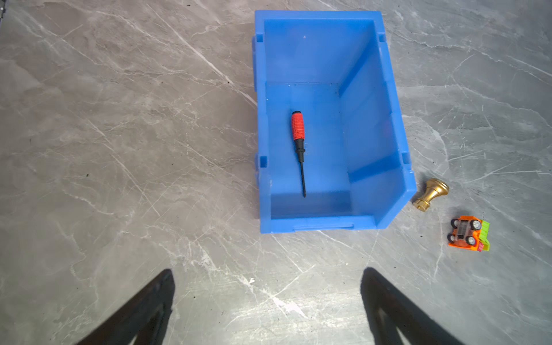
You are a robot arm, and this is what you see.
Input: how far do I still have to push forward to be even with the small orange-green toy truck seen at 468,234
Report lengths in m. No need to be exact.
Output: About 0.14m along the axis.
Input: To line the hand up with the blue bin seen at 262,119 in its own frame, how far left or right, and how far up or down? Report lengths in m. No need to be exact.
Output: The alignment correction needed for the blue bin seen at 262,119 in the gripper's frame is 0.01m to the left and 0.04m up.
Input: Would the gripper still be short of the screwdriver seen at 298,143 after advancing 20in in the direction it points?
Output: No.
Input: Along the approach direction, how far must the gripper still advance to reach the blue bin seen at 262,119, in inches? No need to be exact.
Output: The blue bin seen at 262,119: 5in.
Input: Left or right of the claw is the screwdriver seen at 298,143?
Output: Hmm, right.
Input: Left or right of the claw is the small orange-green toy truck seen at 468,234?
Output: I'd say right.
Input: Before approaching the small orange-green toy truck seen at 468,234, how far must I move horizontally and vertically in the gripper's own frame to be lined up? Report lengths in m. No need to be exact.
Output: It's 0.28m to the right and 0.11m down in the gripper's frame.
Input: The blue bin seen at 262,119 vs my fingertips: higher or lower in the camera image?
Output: The blue bin seen at 262,119 is higher in the camera image.
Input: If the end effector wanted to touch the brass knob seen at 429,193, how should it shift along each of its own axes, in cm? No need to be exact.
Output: The TCP reaches the brass knob seen at 429,193 after a tool-frame translation of 24cm to the right, 7cm down and 18cm forward.
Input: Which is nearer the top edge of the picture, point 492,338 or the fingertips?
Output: The fingertips are nearer the top of the picture than point 492,338.
